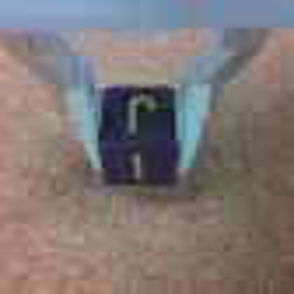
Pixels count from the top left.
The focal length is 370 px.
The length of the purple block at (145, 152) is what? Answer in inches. approximately 1.8 inches
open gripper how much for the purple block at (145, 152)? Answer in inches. approximately 1.3 inches
